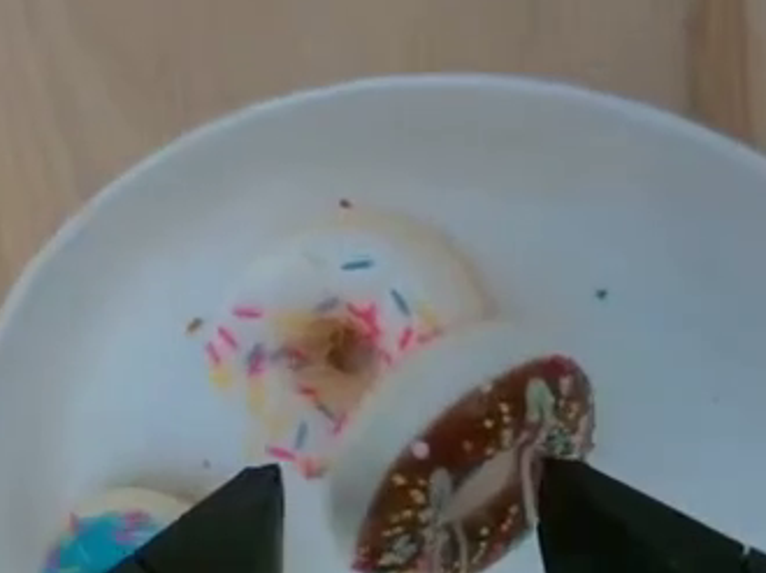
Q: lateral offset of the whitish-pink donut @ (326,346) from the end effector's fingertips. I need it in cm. Left by 1.2 cm
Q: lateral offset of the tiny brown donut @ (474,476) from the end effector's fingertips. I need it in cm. Right by 1.0 cm
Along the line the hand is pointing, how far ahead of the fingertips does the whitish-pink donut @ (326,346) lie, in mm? 23 mm
